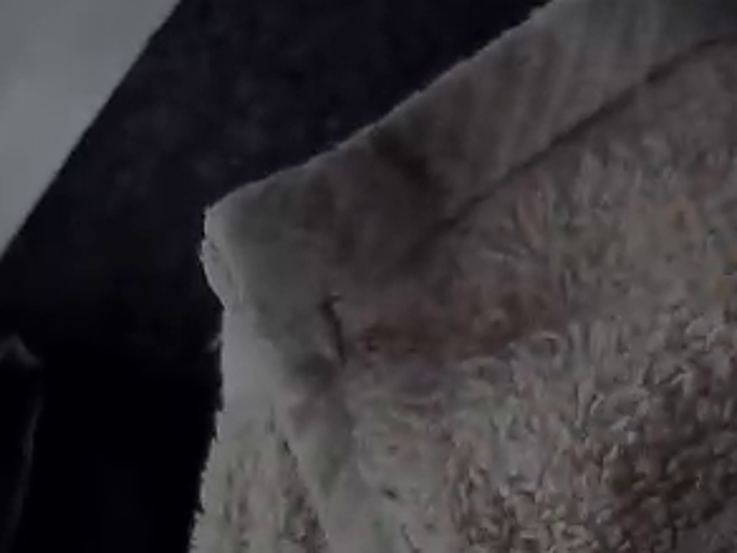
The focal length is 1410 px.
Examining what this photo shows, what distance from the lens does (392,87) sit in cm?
26.9

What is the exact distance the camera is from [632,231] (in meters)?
0.145

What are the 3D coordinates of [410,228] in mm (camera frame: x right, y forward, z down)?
(5, 159, -5)

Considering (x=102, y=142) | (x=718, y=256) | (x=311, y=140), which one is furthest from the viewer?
(x=102, y=142)

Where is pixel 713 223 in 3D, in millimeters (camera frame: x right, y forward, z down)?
(35, 139, -6)

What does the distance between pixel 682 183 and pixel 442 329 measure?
0.102 ft

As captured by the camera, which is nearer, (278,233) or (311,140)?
(278,233)

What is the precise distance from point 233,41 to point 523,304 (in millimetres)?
189

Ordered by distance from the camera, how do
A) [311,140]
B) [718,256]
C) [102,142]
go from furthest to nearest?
[102,142] → [311,140] → [718,256]

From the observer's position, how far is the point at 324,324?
15.9cm

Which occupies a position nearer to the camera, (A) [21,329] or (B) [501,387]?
(B) [501,387]

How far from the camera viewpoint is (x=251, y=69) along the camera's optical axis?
313 mm

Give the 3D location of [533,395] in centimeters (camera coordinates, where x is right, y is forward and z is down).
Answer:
(1.7, 14.5, 1.2)

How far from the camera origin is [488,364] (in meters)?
0.150

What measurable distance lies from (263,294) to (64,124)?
282 mm

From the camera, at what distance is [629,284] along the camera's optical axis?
14.3 centimetres

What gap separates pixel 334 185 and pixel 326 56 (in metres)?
0.135

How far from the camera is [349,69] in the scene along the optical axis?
283mm

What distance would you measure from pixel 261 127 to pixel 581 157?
0.158m

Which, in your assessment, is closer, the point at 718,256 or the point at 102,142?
the point at 718,256

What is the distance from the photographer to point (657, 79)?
14.8cm

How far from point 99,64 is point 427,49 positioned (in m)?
0.182

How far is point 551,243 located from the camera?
0.495ft
